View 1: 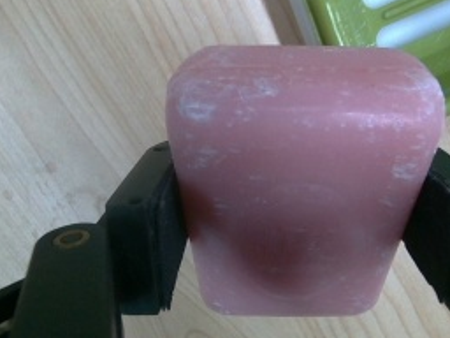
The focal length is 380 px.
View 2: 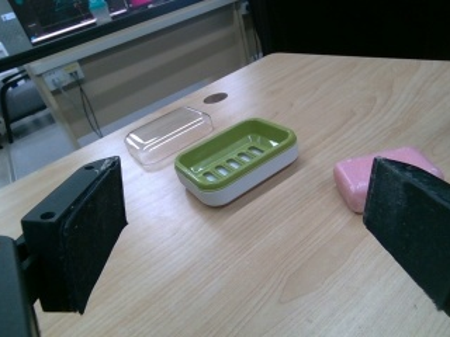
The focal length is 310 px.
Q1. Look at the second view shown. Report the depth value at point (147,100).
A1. 158.9 centimetres.

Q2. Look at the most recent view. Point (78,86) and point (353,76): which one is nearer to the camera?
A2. Point (353,76).

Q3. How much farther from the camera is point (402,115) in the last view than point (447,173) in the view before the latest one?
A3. 31.5 centimetres.

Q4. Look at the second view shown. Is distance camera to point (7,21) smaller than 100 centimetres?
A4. No.

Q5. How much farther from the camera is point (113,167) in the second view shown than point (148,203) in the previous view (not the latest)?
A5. 2.5 centimetres.

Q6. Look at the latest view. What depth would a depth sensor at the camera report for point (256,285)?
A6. 24.5 centimetres.

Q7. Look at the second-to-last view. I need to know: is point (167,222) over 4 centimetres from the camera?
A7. Yes.

